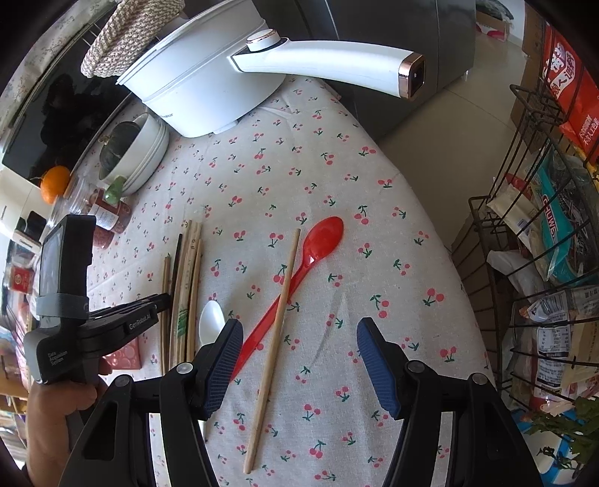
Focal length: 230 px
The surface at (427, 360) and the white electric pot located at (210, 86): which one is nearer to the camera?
surface at (427, 360)

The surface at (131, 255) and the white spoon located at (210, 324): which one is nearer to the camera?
white spoon located at (210, 324)

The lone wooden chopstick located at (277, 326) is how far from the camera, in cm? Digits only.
18.0

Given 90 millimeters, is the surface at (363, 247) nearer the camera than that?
no

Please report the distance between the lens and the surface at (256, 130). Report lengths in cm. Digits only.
26.7

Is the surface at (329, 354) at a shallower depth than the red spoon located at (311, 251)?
yes

